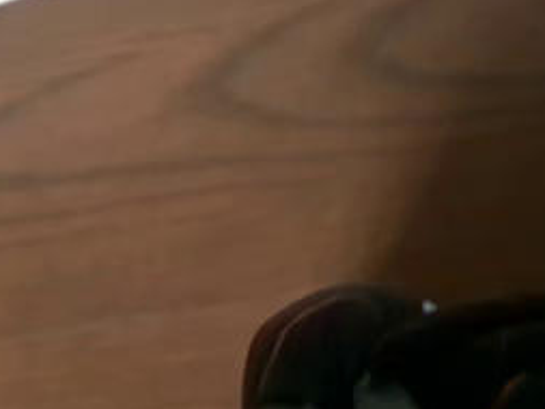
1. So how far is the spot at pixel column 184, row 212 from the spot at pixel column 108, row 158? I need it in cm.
5.9
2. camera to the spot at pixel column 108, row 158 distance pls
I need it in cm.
38.8
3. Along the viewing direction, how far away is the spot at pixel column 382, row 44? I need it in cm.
33.8
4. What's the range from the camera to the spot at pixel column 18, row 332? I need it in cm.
38.5
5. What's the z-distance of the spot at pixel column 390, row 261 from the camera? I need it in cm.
31.4
